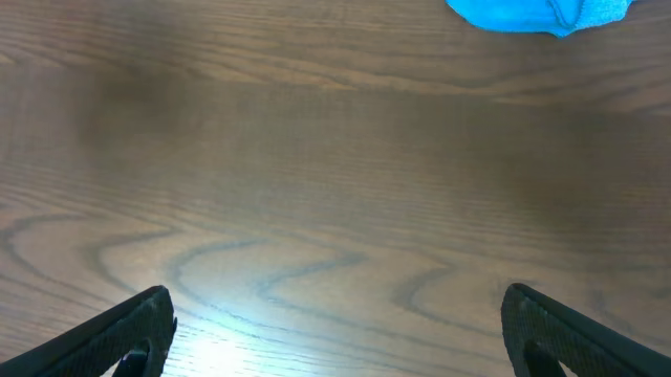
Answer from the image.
Q1. Is the cloth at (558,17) still farther away than 190 mm along the line the tool tip is pointing? Format: JSON
A1. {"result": true}

Q2. alignment move for the cloth, in millimeters? Format: JSON Count right and down as positive.
A2. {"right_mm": 231, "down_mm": -87}

